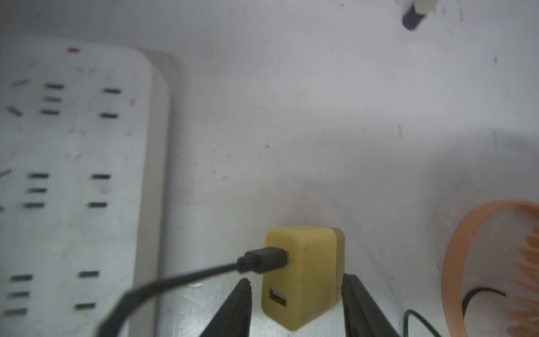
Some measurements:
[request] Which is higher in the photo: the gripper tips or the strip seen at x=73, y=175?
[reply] The strip seen at x=73, y=175.
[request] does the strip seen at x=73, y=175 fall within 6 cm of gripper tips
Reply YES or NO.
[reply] NO.
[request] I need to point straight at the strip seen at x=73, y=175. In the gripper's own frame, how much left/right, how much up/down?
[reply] 102 mm left, 46 mm up.
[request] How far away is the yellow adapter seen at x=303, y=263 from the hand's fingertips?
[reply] Approx. 13 mm.
